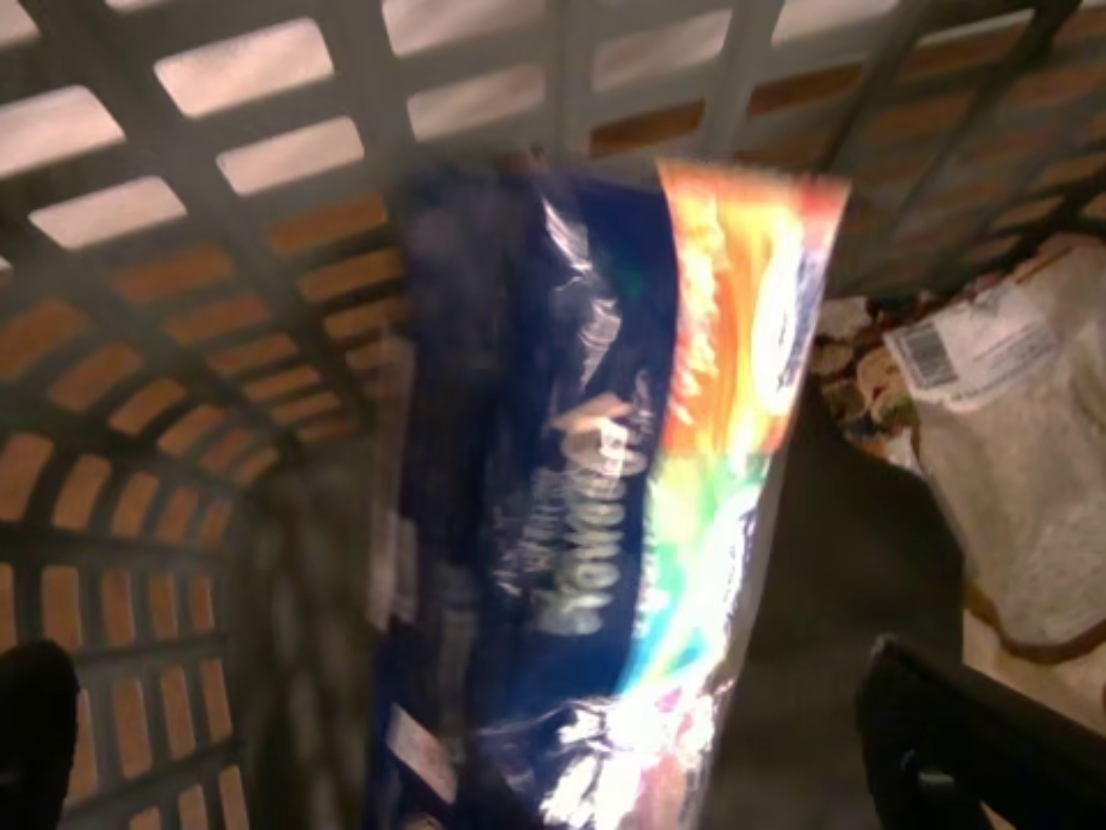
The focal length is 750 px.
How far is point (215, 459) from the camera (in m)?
0.25
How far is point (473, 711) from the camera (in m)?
0.16
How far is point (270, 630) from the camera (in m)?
0.28
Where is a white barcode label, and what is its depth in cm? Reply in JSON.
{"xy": [971, 349], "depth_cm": 25.7}
